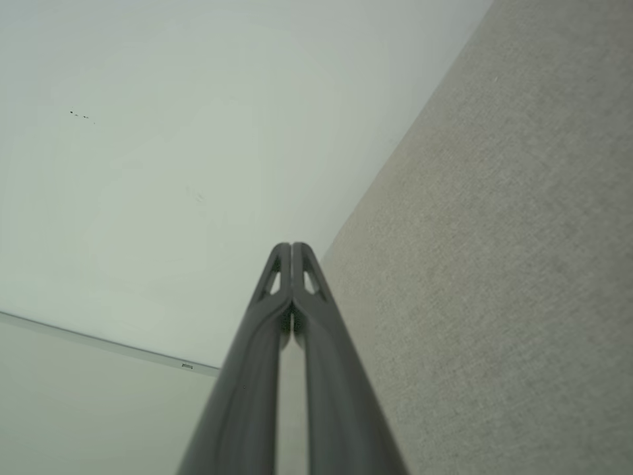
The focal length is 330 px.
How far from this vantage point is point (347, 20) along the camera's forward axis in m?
0.486

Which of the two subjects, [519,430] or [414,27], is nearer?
[519,430]

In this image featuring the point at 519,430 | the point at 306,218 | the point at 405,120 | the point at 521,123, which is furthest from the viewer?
the point at 306,218

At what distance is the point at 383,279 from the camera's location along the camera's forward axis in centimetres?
31.9

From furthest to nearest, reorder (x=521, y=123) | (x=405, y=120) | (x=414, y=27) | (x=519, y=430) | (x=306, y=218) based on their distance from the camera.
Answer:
(x=306, y=218) > (x=405, y=120) > (x=414, y=27) > (x=521, y=123) > (x=519, y=430)

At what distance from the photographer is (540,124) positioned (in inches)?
8.18

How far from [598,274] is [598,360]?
0.038 m

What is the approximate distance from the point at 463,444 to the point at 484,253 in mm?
113

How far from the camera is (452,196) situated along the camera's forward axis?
0.265 m

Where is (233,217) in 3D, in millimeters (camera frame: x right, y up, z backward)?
(-185, 45, -711)

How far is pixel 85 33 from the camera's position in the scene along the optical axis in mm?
482

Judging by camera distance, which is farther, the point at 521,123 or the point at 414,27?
the point at 414,27

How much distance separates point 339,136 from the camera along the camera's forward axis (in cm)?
59.8

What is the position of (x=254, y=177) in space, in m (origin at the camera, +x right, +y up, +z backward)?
(-0.125, 0.123, -0.649)

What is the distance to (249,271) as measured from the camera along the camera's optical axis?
2.664 ft

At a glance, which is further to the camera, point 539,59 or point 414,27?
point 414,27

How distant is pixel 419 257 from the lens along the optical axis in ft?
0.910

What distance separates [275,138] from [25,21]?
0.450 m

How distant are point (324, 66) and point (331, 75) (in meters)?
0.017

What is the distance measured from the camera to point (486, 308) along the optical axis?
20.1cm

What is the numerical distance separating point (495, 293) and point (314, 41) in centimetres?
46.9

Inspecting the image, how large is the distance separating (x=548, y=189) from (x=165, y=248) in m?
0.767

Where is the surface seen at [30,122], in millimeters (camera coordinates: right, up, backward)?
(-551, 222, -564)
